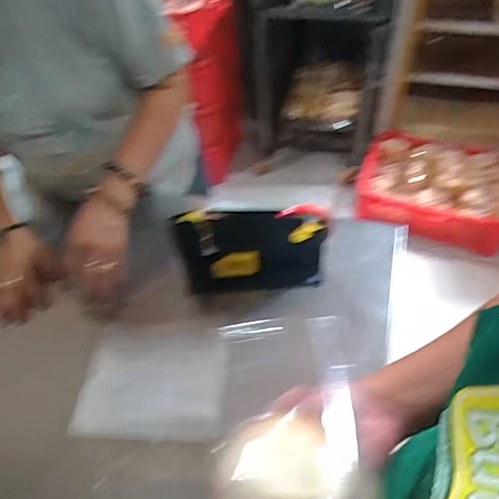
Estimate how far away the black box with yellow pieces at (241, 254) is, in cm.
63.3
